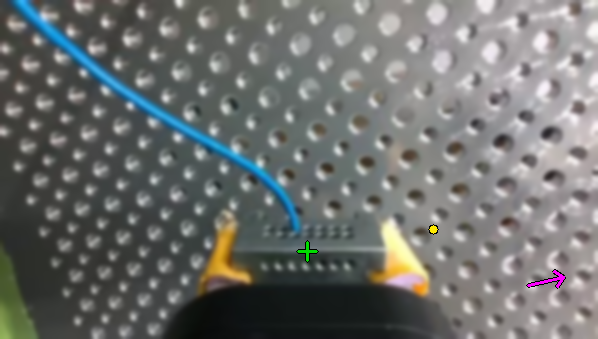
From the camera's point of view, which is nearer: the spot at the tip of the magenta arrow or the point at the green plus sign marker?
The point at the green plus sign marker
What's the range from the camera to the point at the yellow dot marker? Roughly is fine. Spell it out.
Twenty-one centimetres
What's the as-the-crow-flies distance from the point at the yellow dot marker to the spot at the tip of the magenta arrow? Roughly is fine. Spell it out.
Six centimetres
